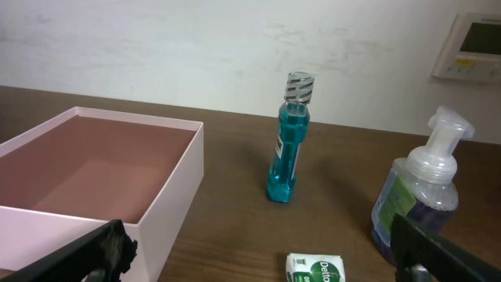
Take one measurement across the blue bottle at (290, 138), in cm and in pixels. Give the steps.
Physical span: about 17.5 cm
Opposite edges: (280, 201), (301, 72)
Span in the image = sqrt((301 - 280)^2 + (201 - 72)^2) = 131 px
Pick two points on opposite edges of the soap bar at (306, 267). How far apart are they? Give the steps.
Physical span: about 5.4 cm
Opposite edges: (286, 267), (343, 267)
Span in the image = 343 - 286 = 57 px
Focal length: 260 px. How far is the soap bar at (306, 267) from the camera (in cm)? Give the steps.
Depth = focal length * physical span / span in the image = 260 * 5.4 / 57 = 24.6 cm
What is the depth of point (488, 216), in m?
0.374
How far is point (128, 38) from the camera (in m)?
0.575
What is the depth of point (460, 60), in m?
0.519
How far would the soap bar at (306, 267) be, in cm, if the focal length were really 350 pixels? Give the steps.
Depth = focal length * physical span / span in the image = 350 * 5.4 / 57 = 33.2 cm
